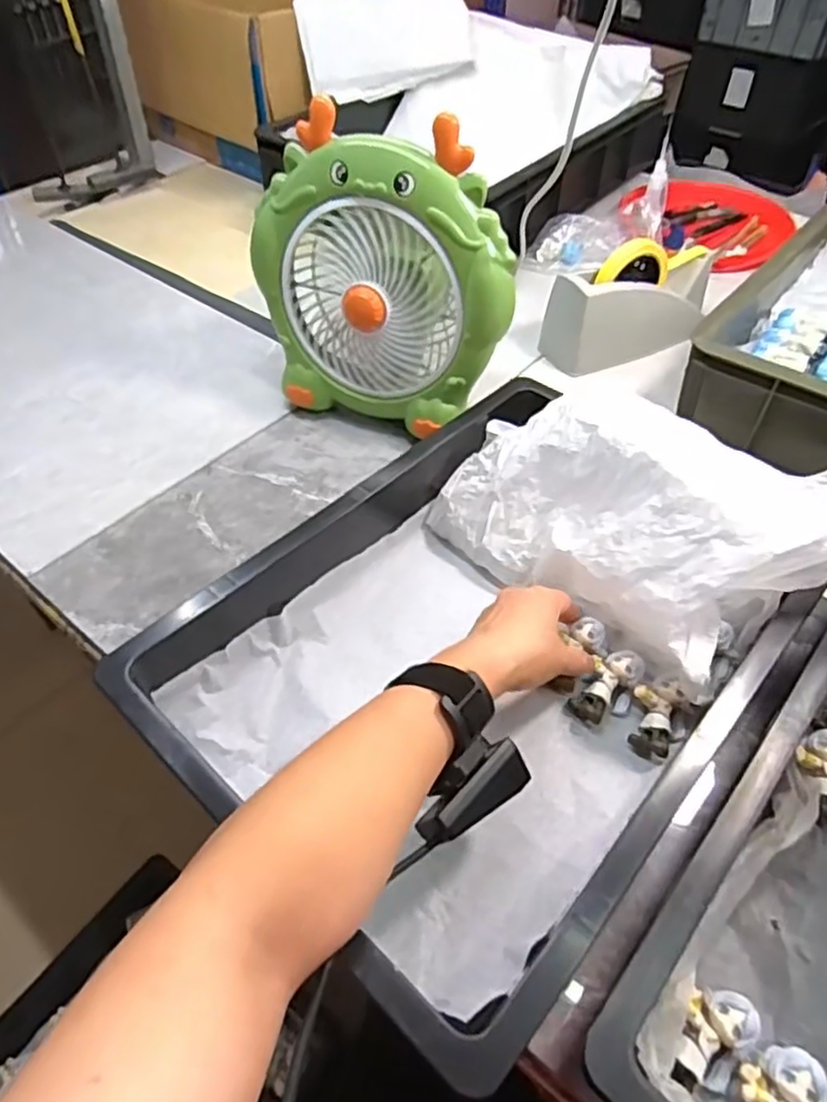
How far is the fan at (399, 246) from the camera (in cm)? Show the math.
Edge pixels: (439, 114), (437, 430)
Actual size ~ 30.0 cm
Apparent size = sqrt((439 - 437)**2 + (430 - 114)**2) = 316 px
Focal length ~ 680 px
Distance from the camera = focal length * actual size / apparent size = 680 * 30.0 / 316 = 64.6 cm
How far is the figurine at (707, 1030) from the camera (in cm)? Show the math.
Edge pixels: (715, 991), (691, 1091)
Actual size ~ 5.4 cm
Apparent size = sqrt((715 - 691)**2 + (1091 - 991)**2) = 103 px
Distance from the camera = focal length * actual size / apparent size = 680 * 5.4 / 103 = 35.7 cm
